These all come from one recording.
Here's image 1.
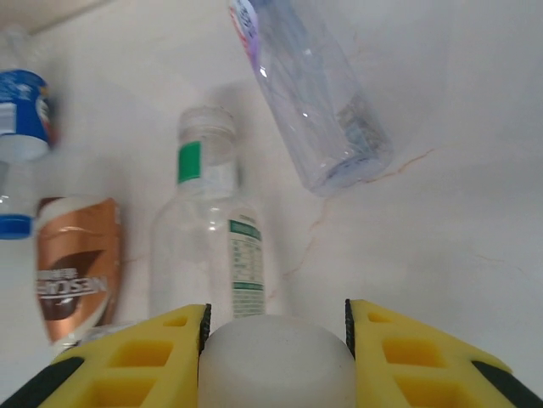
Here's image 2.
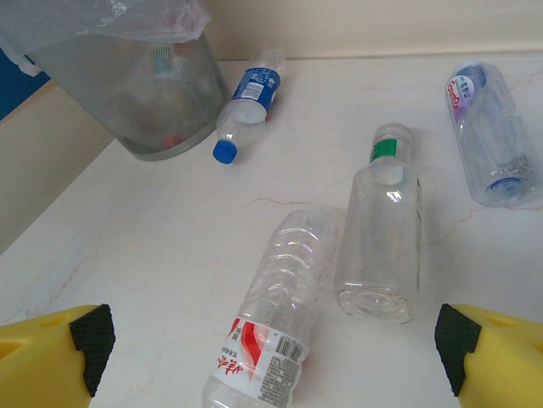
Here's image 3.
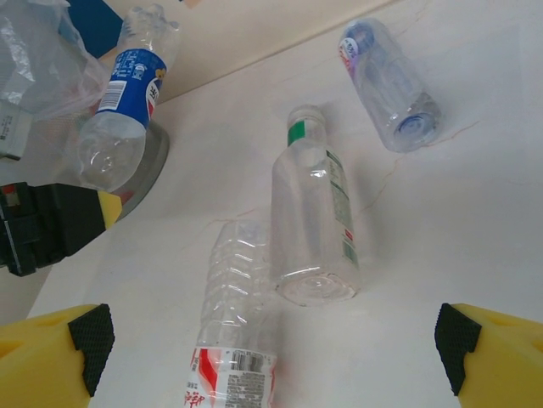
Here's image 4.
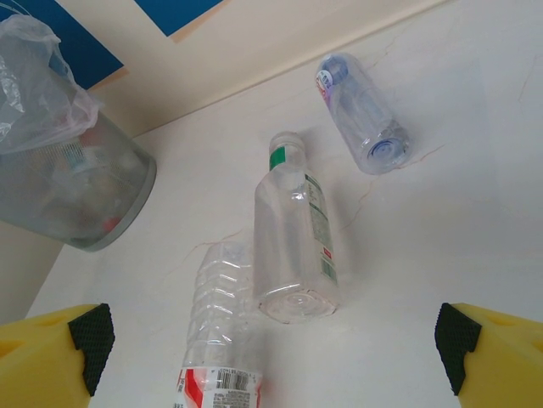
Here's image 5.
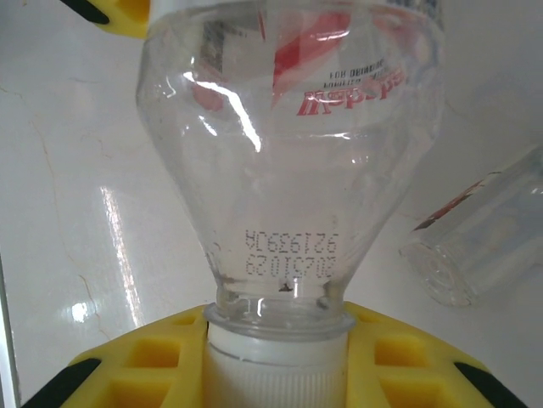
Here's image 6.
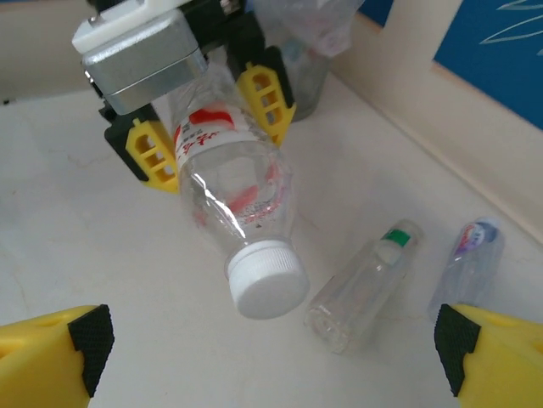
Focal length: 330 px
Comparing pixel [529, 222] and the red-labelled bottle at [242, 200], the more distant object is pixel [529, 222].
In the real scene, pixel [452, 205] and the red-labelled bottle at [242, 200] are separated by 498mm, point to point.
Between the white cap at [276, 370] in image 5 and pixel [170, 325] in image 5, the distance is 42mm.
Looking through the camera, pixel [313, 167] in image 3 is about 283mm away.
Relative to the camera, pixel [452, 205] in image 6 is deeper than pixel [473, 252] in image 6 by 118mm.
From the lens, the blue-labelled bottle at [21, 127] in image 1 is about 322mm away.
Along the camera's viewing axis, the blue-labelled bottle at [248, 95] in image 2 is 480mm out.
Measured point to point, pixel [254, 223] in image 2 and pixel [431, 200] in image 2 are 194mm apart.
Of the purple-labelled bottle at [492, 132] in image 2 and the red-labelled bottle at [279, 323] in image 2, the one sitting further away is the purple-labelled bottle.
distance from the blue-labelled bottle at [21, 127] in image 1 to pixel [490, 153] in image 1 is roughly 394mm
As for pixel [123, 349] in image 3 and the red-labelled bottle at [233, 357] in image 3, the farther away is pixel [123, 349] in image 3.
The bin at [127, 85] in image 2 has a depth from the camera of 439mm.
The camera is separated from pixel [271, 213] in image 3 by 282mm.
